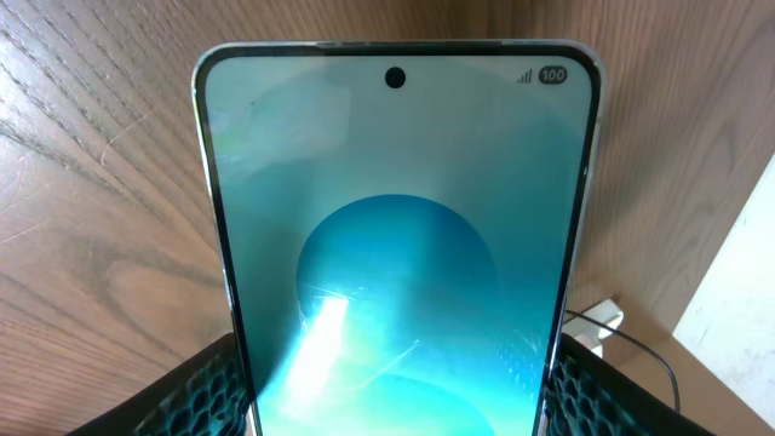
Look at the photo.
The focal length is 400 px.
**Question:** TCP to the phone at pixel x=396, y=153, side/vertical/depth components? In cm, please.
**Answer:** 0.2 centimeters to the right / 5.1 centimeters up / 0.0 centimeters back

